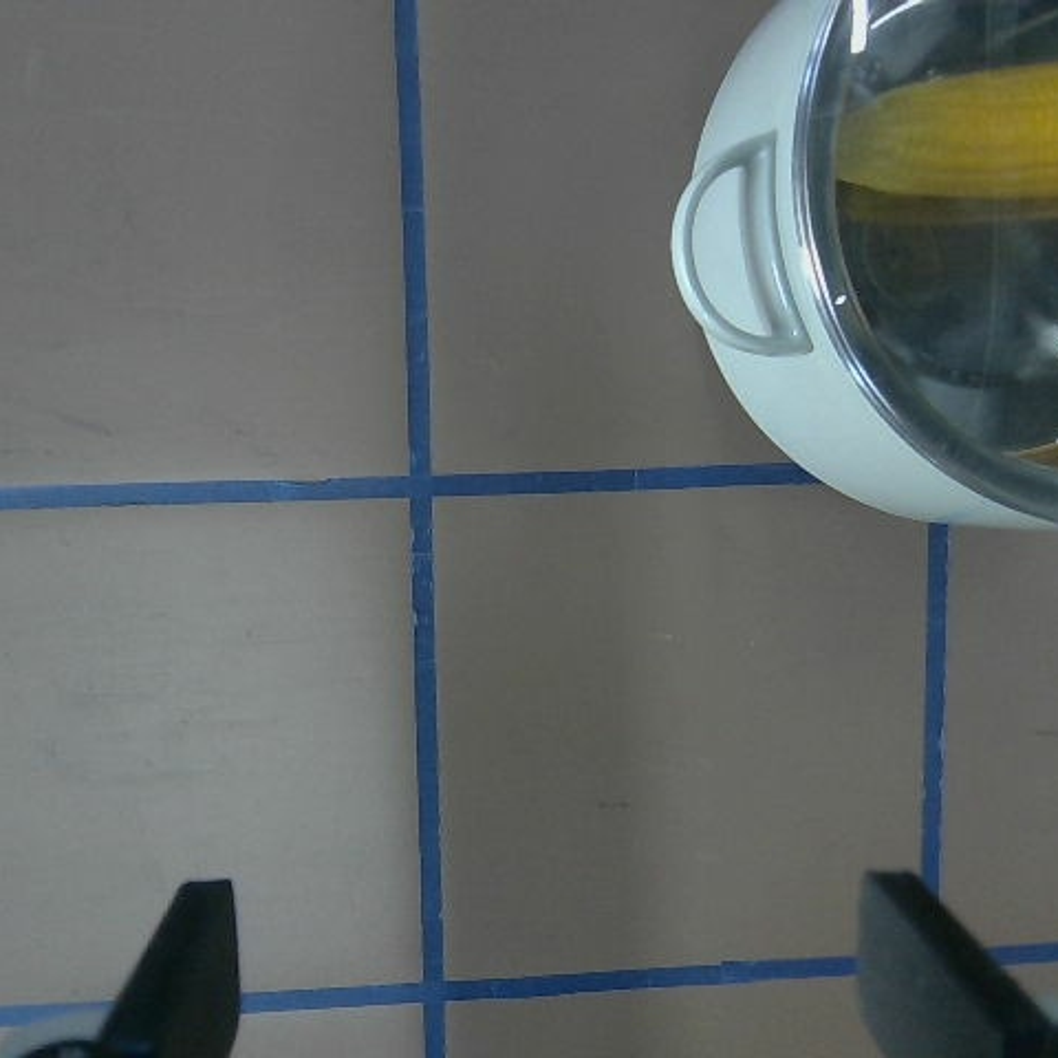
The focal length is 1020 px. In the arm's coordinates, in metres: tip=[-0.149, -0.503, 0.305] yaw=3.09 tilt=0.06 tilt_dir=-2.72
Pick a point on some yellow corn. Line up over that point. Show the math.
Yellow corn: at (1019, 131)
Where the gripper would land: (453, 606)
Error right in the picture ≈ 0.203 m
Error up in the picture ≈ 0.184 m
Picture right, in the arm's axes = (cos(yaw), sin(yaw)) = (cos(3.09), sin(3.09)) = (-0.999, 0.052)
Picture up, in the arm's axes = (-sin(yaw), cos(yaw)) = (-0.052, -0.999)
Move = error right * picture right + error up * picture up = 0.203 * (-0.999, 0.052) + 0.184 * (-0.052, -0.999) = (-0.212, -0.173) m
New position = tip + move = (-0.149, -0.503) + (-0.212, -0.173) = (-0.361, -0.676) m
Distance to move = sqrt((-0.212)^2 + (-0.173)^2) = 0.274 m
Already lined up (within 0.02 m)? 0.274 >= 0.02, so no
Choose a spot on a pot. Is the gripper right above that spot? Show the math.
Pot: at (918, 219)
Where the gripper would land: (453, 606)
Error right in the picture ≈ 0.186 m
Error up in the picture ≈ 0.162 m
Picture right, in the arm's axes = (cos(yaw), sin(yaw)) = (cos(3.09), sin(3.09)) = (-0.999, 0.052)
Picture up, in the arm's axes = (-sin(yaw), cos(yaw)) = (-0.052, -0.999)
Move = error right * picture right + error up * picture up = 0.186 * (-0.999, 0.052) + 0.162 * (-0.052, -0.999) = (-0.194, -0.152) m
New position = tip + move = (-0.149, -0.503) + (-0.194, -0.152) = (-0.343, -0.655) m
Distance to move = sqrt((-0.194)^2 + (-0.152)^2) = 0.246 m
Lined up (within 0.02 m)? 0.246 >= 0.02, so no
